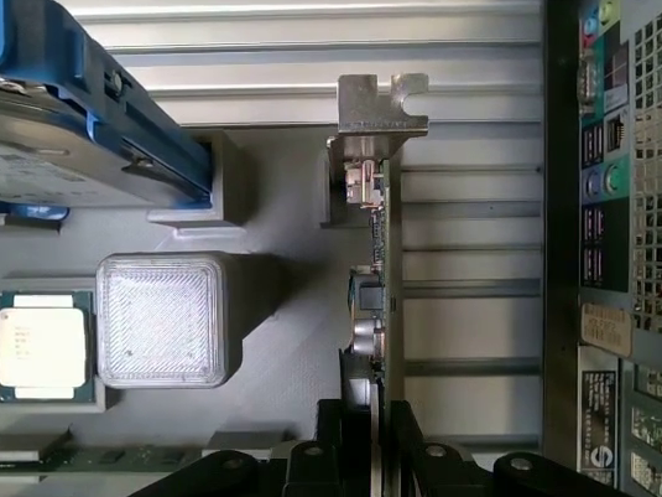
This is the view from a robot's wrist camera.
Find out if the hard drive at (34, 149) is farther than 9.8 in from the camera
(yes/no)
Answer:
no
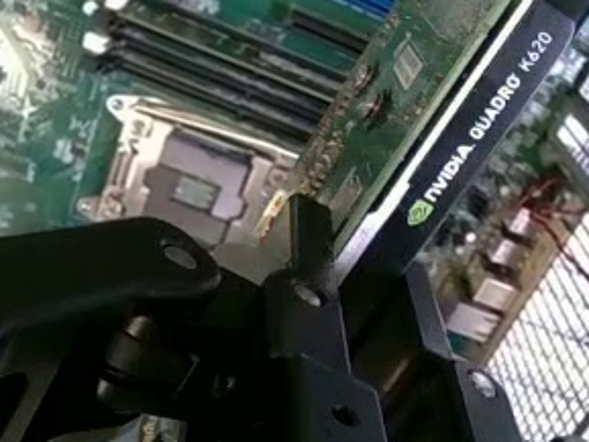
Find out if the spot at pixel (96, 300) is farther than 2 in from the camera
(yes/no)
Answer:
yes
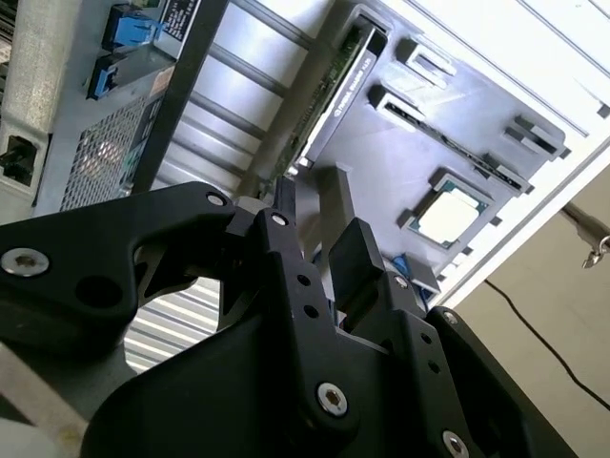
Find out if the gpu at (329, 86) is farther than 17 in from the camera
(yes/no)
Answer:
no
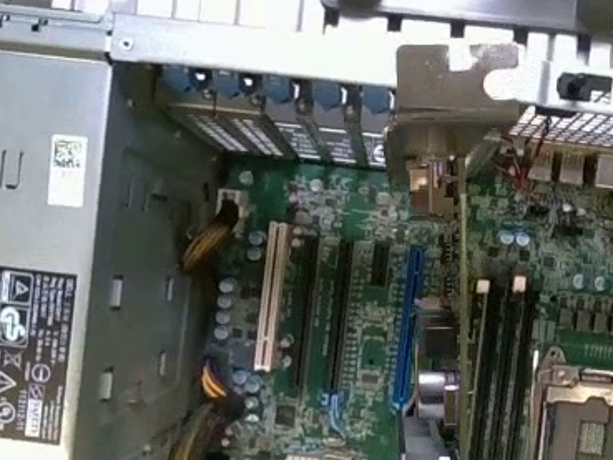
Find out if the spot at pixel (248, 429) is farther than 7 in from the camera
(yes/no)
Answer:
yes
